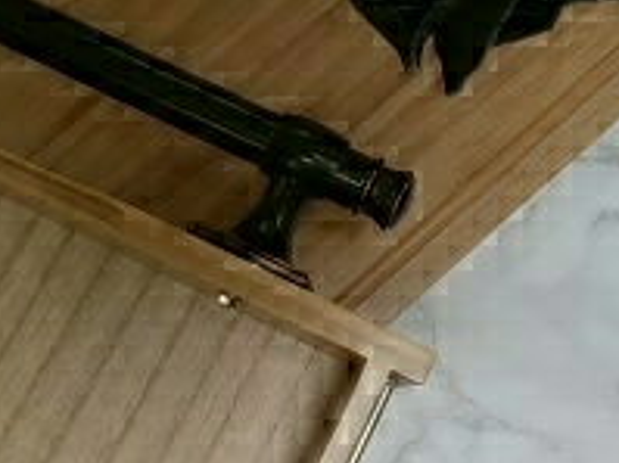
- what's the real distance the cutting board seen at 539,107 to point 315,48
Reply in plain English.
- Measured in 3D, the distance from the cutting board seen at 539,107 to point 315,48 is 10.6cm.
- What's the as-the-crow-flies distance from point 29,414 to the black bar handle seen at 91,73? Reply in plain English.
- Point 29,414 and the black bar handle seen at 91,73 are 14.9cm apart.
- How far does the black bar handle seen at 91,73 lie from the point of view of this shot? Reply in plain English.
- The black bar handle seen at 91,73 appears at a camera distance of 36.9cm.
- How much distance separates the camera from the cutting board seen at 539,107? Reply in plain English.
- Seen from the camera, the cutting board seen at 539,107 lies at a depth of 44.7cm.
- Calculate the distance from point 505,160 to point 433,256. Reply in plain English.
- The vector from point 505,160 to point 433,256 has a length of 5.5cm.
